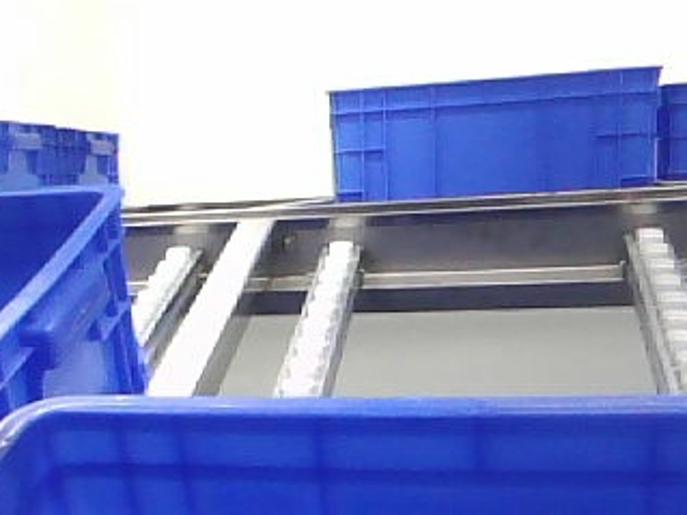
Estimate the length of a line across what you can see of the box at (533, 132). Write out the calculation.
True size ≈ 42.6 cm
Opposite edges: (333, 146), (656, 125)
Apparent size = √((656 - 333)² + (146 - 125)²) = 324 px
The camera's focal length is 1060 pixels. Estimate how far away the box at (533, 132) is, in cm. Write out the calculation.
Distance from the camera = focal length × true size / apparent size = 1060 × 42.6 / 324 = 139.4 cm
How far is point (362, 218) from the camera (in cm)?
112.9
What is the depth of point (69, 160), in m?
1.89
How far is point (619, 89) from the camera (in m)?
1.41
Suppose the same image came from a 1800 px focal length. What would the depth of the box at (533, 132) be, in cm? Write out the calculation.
Distance from the camera = focal length × true size / apparent size = 1800 × 42.6 / 324 = 236.7 cm
